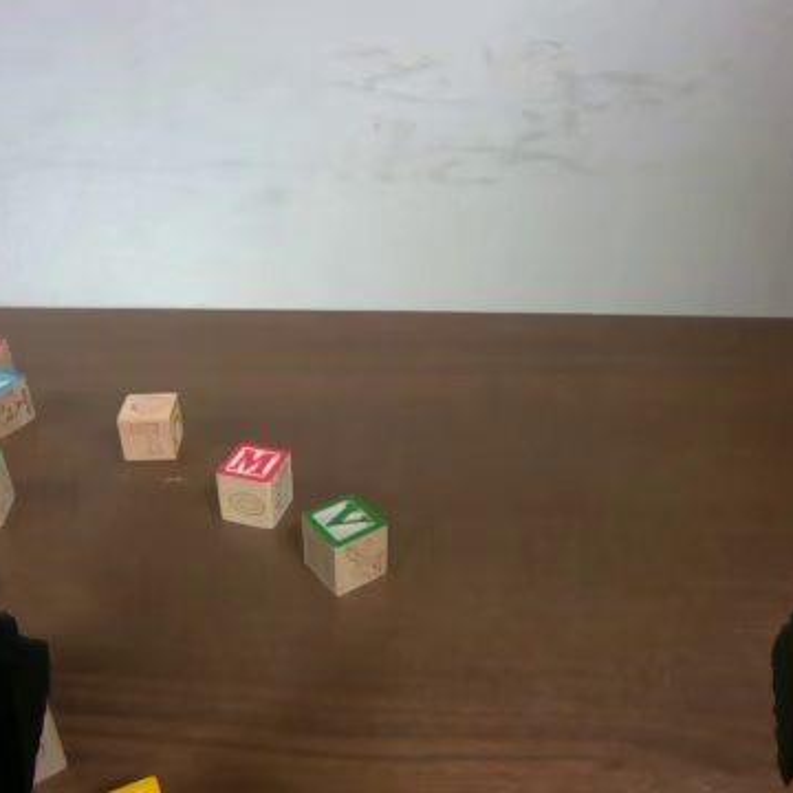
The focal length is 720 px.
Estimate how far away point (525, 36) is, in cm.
51.6
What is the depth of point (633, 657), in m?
0.303
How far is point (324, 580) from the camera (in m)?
0.336
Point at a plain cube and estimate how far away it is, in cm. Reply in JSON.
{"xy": [148, 417], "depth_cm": 41.3}
